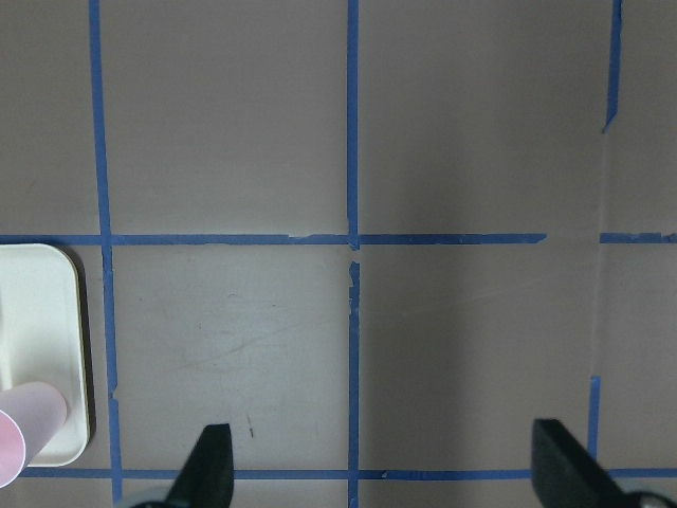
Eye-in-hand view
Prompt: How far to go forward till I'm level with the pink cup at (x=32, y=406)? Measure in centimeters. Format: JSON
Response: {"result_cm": 26.5}

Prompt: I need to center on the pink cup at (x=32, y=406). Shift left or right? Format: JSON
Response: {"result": "left"}

